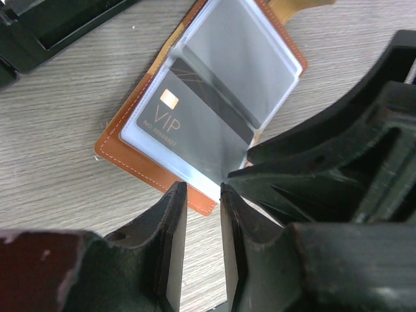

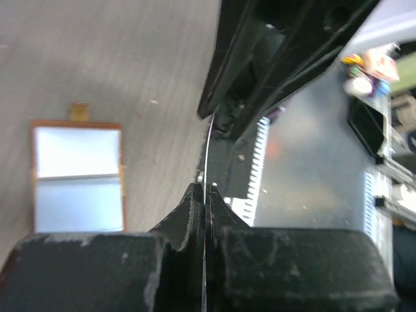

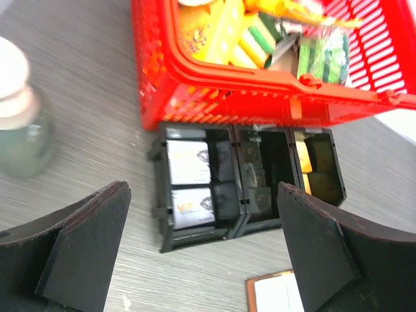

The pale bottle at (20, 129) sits 21cm from the camera.
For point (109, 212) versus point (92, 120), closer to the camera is point (109, 212).
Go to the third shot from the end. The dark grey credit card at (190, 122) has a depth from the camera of 17cm.
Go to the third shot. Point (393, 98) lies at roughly 33cm from the camera.
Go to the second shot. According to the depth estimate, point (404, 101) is 201cm from the camera.
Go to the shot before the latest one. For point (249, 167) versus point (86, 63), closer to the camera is point (86, 63).
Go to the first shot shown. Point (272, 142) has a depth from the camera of 17cm.
